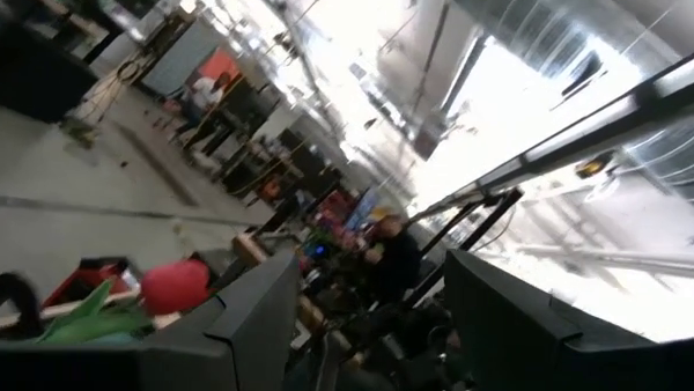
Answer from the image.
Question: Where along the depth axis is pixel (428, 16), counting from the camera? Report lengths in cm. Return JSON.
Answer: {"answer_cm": 369.6}

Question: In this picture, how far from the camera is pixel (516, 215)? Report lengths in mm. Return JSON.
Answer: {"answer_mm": 5285}

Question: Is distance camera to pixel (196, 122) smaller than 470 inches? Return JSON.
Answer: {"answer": true}

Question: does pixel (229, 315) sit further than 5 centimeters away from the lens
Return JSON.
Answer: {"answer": true}

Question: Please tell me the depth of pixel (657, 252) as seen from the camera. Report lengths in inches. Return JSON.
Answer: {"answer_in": 140.5}

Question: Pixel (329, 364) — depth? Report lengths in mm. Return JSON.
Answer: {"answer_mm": 722}

